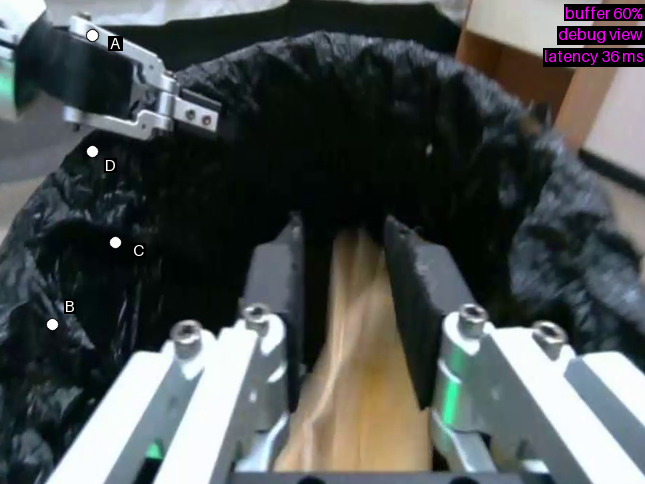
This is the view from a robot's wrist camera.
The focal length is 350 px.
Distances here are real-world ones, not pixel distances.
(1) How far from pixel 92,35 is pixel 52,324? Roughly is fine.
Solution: 113 mm
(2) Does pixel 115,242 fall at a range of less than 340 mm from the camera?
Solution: yep
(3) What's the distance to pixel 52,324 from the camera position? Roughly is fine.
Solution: 171 mm
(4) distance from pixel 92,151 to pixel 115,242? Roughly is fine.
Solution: 42 mm
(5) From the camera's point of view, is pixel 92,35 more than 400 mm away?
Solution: nope
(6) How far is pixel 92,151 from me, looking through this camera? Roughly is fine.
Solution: 201 mm
